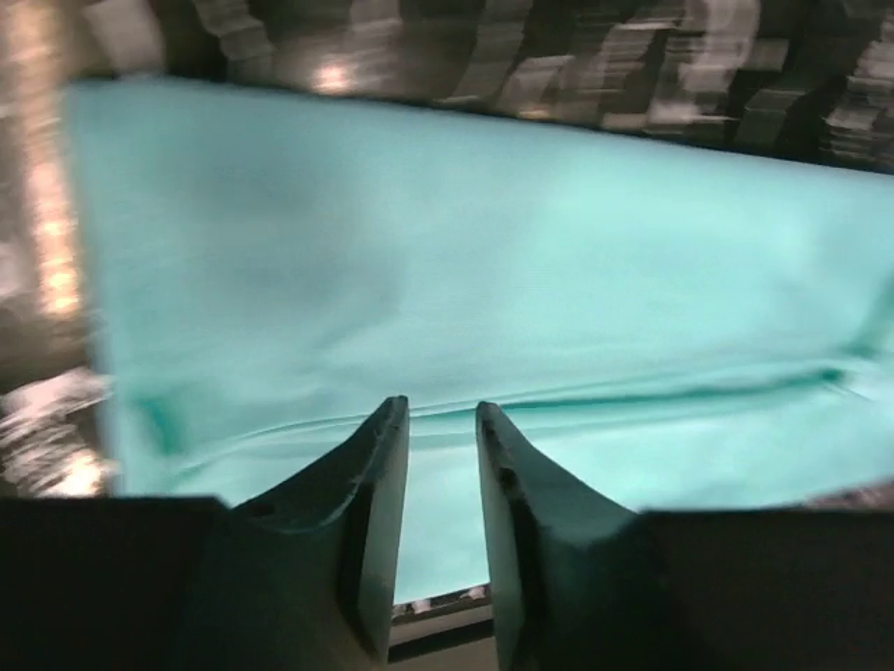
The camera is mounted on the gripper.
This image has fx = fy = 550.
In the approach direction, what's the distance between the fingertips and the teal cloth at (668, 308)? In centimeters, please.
8.0 centimetres.
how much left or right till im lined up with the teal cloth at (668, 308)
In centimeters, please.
Right by 9.5 centimetres.
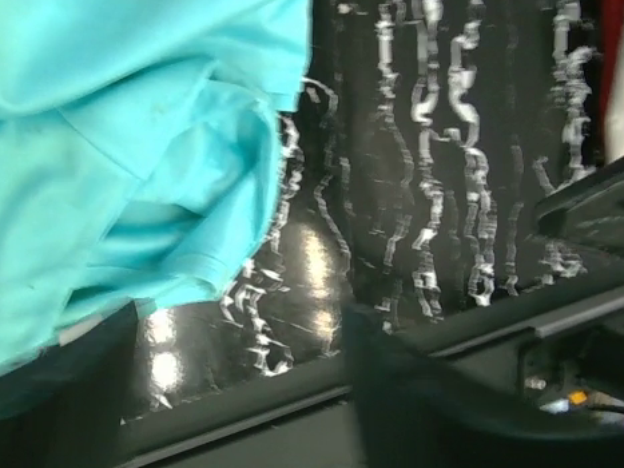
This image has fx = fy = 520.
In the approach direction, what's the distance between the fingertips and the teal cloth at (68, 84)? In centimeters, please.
12.8 centimetres.
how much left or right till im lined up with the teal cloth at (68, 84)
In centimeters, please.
Left by 8.1 centimetres.
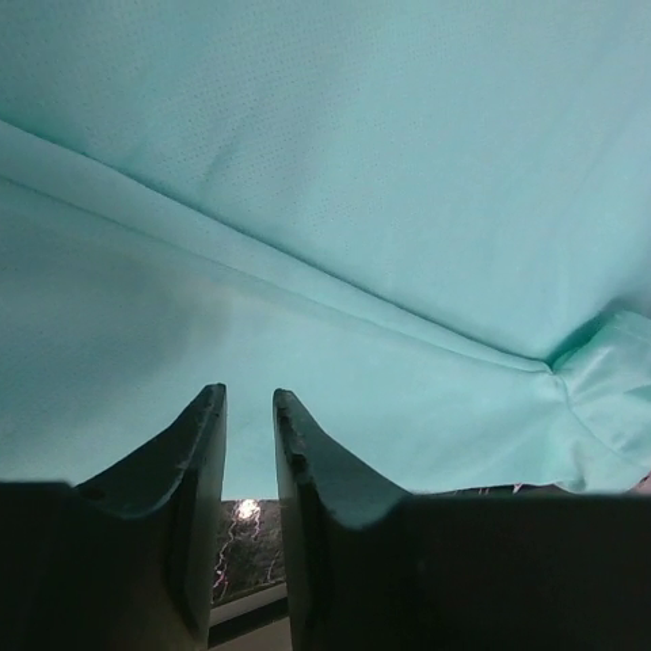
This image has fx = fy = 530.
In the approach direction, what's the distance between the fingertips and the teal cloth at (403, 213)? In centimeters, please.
7.2 centimetres.
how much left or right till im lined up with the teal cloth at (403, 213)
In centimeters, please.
Right by 5.4 centimetres.
